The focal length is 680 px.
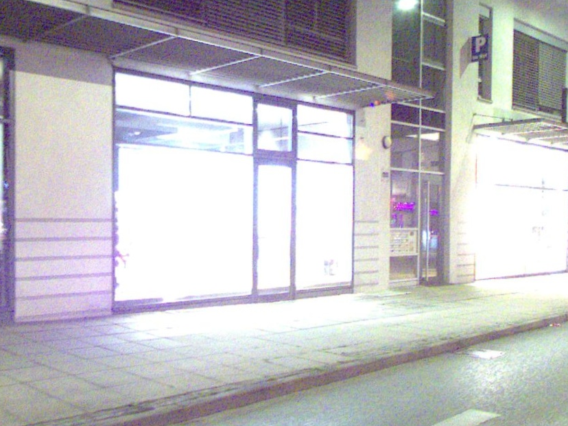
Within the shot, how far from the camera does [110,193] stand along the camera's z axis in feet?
31.3

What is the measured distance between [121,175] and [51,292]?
2.52 m

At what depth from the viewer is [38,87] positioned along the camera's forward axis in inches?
340

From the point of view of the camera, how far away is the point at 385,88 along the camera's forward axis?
13112mm

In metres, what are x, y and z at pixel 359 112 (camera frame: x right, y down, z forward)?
(1.44, -1.93, 14.42)

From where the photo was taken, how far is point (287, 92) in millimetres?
12635

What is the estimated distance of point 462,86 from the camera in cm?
1757

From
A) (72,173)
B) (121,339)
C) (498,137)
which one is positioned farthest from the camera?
(498,137)

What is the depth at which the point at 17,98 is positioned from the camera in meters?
8.40

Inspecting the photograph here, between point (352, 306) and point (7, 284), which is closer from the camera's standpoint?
point (7, 284)

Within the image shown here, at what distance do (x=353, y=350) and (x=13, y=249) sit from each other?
14.2 ft

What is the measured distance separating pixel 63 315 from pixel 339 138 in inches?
336

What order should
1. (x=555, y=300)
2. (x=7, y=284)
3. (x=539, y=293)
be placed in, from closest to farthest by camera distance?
(x=7, y=284)
(x=555, y=300)
(x=539, y=293)

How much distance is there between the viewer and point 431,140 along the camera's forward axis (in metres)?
17.8

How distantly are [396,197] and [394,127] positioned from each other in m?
3.39

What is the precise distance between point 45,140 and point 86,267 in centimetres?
180

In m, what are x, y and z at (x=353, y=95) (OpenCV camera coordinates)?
(1.23, -2.13, 13.49)

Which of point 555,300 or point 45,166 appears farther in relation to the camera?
point 555,300

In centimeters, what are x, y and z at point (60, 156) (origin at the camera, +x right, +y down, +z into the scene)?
(-300, -75, 889)

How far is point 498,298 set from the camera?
1404cm

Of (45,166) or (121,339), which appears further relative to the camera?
(45,166)

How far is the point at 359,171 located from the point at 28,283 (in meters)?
7.79

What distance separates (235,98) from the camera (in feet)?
39.2
